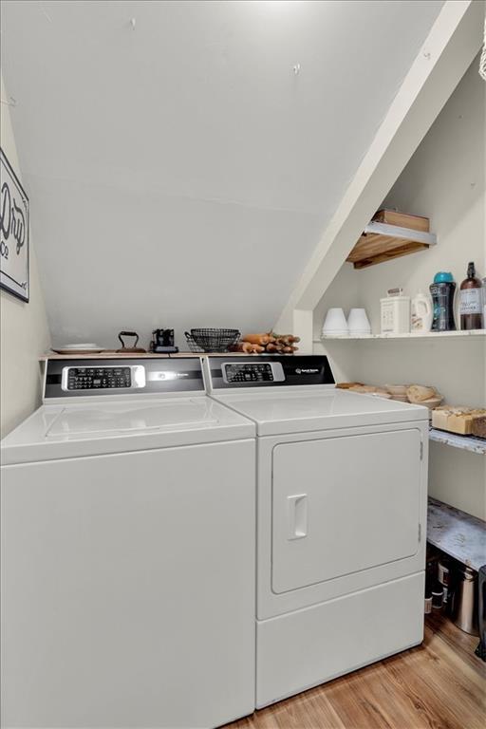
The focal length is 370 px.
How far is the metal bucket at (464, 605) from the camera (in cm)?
172.9
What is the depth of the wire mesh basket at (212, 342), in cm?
221.9
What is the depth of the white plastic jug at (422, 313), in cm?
217.8
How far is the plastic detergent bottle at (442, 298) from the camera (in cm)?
201.6
